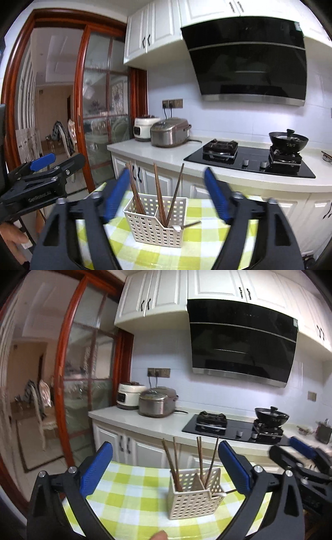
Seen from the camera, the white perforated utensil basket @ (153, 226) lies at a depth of 25.1 cm.
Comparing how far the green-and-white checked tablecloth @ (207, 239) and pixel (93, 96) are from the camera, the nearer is the green-and-white checked tablecloth @ (207, 239).
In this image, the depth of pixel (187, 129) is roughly 106.0 cm.
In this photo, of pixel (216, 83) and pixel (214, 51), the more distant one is pixel (216, 83).
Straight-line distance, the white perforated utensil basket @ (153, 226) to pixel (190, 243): 14.8 cm.
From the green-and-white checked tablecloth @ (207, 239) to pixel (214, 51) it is 101.1 cm.
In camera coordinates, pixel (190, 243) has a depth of 28.0 cm.
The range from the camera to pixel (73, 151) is 194.9 cm.
